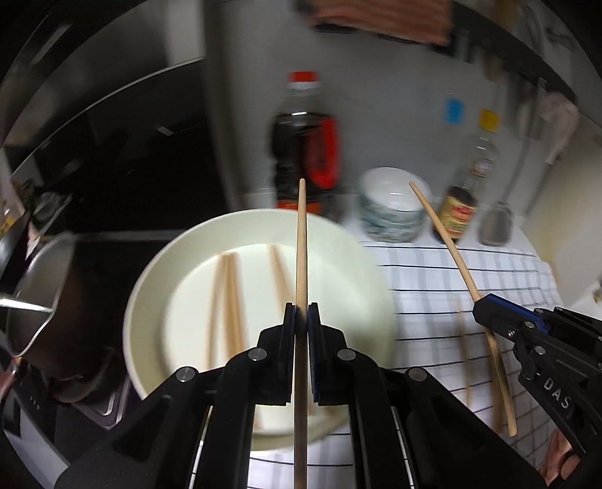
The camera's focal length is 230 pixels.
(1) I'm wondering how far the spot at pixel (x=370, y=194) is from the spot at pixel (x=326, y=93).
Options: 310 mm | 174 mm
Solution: 174 mm
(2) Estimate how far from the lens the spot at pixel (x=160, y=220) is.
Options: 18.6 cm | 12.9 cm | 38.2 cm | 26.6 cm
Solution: 38.2 cm
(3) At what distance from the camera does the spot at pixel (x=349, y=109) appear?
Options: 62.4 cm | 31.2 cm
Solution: 31.2 cm
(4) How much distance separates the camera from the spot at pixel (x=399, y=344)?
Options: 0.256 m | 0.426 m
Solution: 0.256 m
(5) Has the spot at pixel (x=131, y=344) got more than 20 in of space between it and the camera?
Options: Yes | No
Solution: No
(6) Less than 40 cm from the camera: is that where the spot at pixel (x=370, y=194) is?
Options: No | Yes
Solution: Yes
